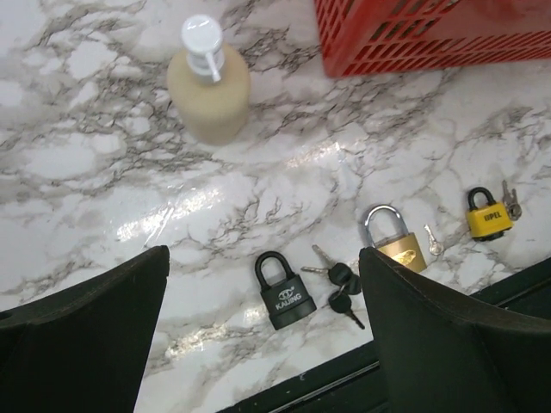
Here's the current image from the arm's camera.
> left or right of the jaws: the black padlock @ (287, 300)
The black padlock @ (287, 300) is positioned to the gripper's right.
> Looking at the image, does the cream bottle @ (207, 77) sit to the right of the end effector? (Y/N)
N
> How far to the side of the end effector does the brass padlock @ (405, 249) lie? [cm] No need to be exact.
Relative to the jaws, the side-to-side position of the brass padlock @ (405, 249) is 17 centimetres to the right.
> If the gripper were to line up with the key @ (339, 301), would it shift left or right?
Relative to the end effector, the key @ (339, 301) falls on the right.
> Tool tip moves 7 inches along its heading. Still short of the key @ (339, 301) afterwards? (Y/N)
N
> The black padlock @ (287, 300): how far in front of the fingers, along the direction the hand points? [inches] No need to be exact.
The axial distance from the jaws to the black padlock @ (287, 300) is 4 inches.
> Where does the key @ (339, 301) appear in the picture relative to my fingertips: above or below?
The key @ (339, 301) appears below the fingertips in the picture.
